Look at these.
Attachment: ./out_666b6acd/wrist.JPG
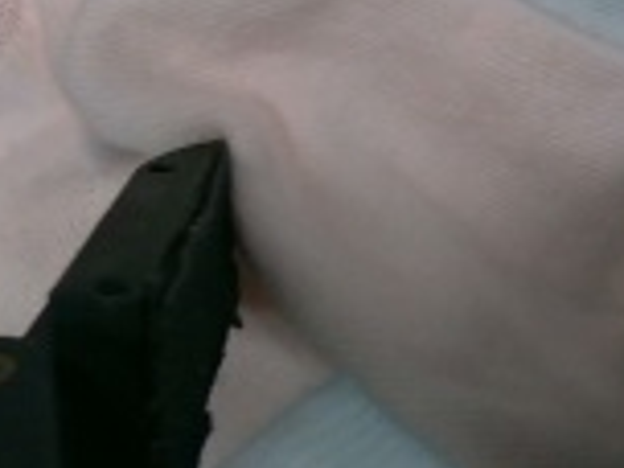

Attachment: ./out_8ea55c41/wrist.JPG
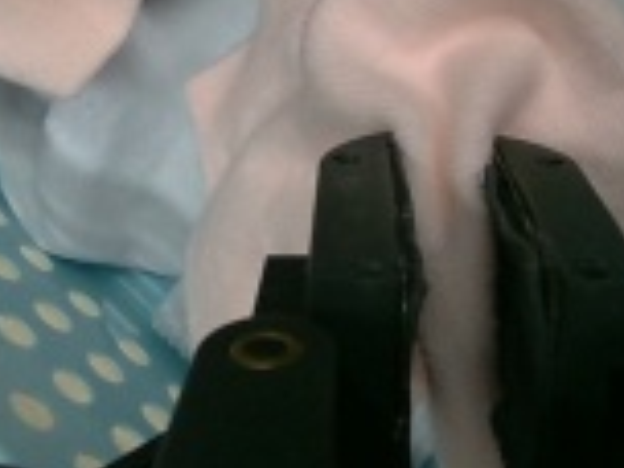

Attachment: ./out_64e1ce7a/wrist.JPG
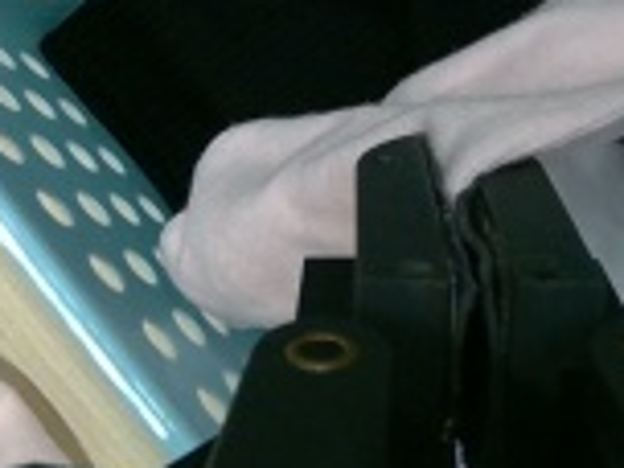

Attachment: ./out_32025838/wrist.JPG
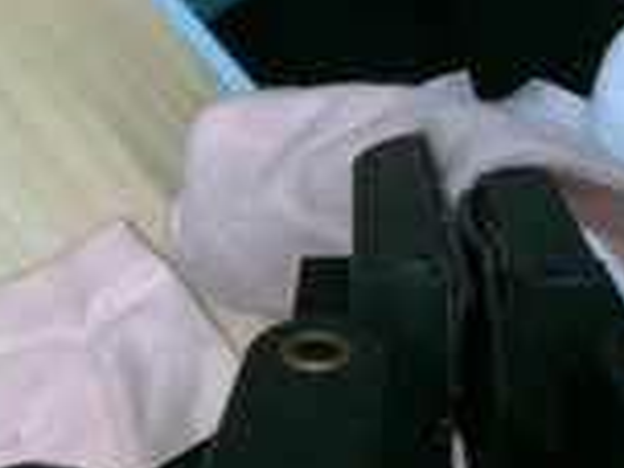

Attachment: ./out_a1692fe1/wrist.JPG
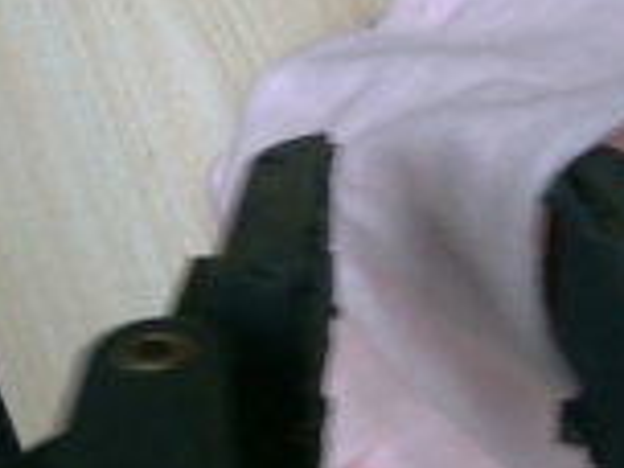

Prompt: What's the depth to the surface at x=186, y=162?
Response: 18.7 cm

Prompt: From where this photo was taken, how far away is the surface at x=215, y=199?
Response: 18.3 cm

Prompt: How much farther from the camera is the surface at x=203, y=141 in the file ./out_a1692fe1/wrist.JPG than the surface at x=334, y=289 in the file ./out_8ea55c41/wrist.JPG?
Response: 10.9 cm

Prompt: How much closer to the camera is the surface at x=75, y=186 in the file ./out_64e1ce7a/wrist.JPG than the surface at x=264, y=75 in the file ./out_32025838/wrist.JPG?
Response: 14.7 cm

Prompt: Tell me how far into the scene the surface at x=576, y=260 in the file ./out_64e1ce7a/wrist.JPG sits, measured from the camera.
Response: 8.0 cm

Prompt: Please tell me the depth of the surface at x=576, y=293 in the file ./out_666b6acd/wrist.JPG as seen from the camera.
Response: 9.4 cm

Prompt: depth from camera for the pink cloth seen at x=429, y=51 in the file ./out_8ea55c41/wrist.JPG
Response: 11.3 cm

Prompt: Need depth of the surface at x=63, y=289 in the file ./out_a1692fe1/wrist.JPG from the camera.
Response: 19.2 cm

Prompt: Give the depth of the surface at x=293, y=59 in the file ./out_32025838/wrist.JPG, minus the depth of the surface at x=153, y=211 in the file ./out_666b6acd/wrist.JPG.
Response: 24.1 cm

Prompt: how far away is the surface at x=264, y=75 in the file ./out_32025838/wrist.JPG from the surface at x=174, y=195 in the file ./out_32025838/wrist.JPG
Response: 5.5 cm

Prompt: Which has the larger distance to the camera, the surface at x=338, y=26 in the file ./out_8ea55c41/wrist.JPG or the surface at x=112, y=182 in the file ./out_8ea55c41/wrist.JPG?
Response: the surface at x=112, y=182 in the file ./out_8ea55c41/wrist.JPG

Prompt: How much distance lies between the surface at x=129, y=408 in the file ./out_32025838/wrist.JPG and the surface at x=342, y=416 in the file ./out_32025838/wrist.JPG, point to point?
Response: 26.4 cm

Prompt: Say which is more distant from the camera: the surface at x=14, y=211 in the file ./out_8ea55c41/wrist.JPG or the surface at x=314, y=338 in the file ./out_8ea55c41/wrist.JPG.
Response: the surface at x=14, y=211 in the file ./out_8ea55c41/wrist.JPG

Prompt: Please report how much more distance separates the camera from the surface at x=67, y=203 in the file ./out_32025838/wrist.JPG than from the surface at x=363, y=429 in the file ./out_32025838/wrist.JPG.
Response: 26.9 cm

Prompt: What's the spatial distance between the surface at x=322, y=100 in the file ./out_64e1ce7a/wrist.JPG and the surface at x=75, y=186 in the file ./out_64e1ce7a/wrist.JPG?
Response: 6.6 cm

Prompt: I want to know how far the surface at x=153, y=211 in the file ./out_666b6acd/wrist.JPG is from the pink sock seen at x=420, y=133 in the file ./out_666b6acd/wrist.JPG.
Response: 2.7 cm

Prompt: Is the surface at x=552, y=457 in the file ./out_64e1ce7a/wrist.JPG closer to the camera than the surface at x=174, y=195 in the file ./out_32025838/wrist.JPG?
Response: yes

